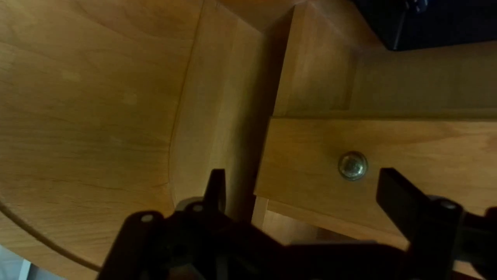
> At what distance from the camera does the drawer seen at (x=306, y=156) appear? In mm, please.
246 mm
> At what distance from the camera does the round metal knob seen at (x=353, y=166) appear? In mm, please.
201 mm
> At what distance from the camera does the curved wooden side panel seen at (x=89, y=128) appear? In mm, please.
276 mm
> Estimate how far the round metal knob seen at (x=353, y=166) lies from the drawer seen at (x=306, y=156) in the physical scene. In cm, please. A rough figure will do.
5 cm
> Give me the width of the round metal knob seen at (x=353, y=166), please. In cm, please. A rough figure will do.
2 cm
